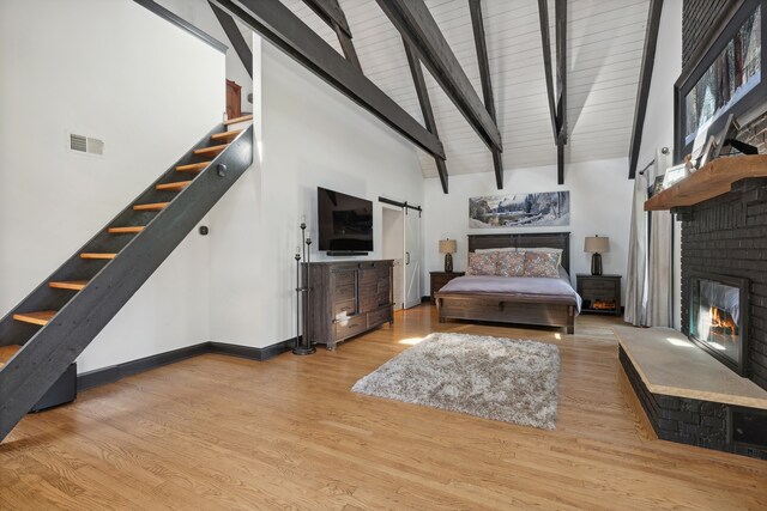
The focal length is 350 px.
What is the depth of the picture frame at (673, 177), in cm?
280.1
